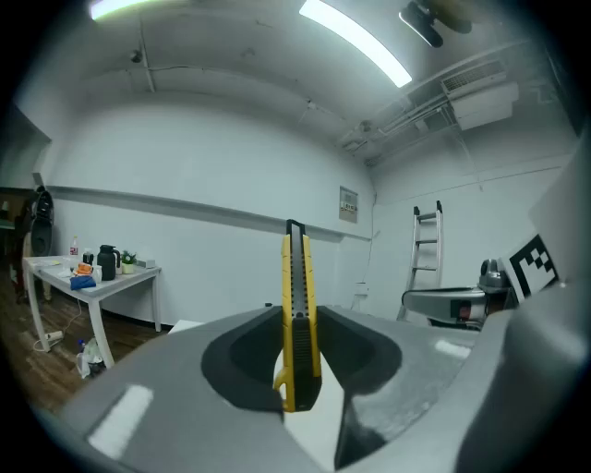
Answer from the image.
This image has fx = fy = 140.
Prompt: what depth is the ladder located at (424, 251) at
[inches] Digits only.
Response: 61.1

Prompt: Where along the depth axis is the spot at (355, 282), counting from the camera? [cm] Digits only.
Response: 217.8

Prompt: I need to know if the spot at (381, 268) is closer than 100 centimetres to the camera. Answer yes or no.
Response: No.

